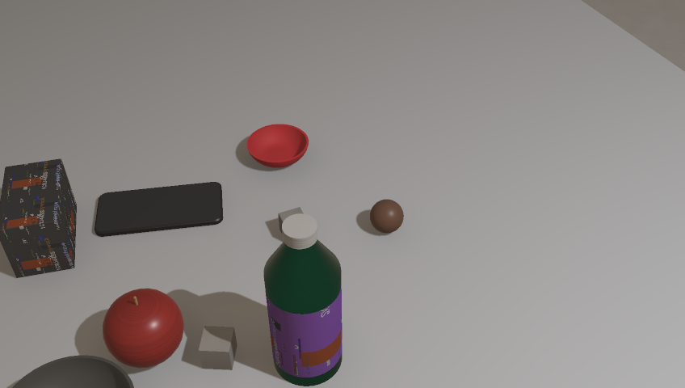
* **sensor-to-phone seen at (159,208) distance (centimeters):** 91.3
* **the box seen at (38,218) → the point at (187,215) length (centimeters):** 17.1
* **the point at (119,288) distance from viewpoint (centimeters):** 83.0
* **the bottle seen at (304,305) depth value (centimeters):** 65.4
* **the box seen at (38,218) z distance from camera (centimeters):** 80.5
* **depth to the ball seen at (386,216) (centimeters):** 86.4
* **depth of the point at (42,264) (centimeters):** 83.8
